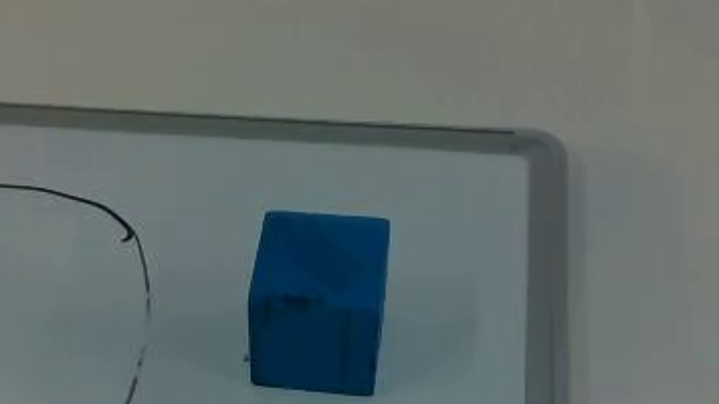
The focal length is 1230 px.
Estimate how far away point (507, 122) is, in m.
0.593
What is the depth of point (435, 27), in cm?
64.8
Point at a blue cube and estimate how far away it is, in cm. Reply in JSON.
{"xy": [318, 301], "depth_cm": 44.1}
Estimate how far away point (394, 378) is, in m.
0.482
